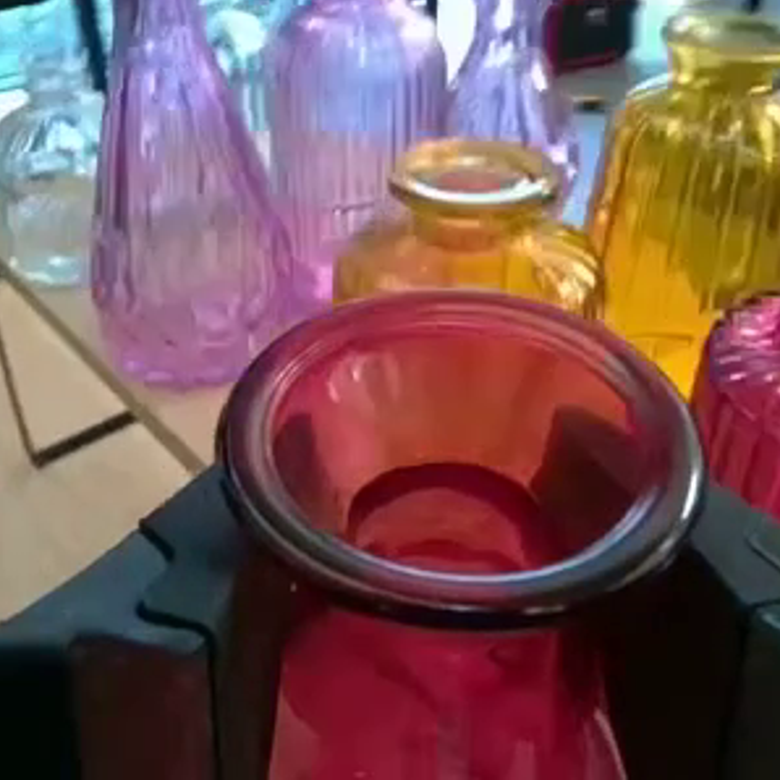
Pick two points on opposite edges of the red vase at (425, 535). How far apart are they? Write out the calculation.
Actual size ≈ 3.6 cm
Edge pixels: (252, 535), (681, 535)
Size in the image = 681 - 252 = 429 px
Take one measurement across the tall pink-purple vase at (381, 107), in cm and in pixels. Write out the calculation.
Actual size ≈ 5.9 cm
Edge pixels: (268, 114), (443, 104)
Size in the image = sqrt((443 - 268)^2 + (114 - 104)^2) = 175 px
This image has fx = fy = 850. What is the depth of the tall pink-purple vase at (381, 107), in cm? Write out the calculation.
Depth = focal length * actual size / size in the image = 850 * 5.9 / 175 = 28.7 cm
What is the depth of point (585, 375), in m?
0.086
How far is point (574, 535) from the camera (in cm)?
9.1
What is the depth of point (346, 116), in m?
0.276
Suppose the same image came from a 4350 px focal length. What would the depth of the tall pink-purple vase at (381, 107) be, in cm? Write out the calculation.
Depth = focal length * actual size / size in the image = 4350 * 5.9 / 175 = 146.7 cm
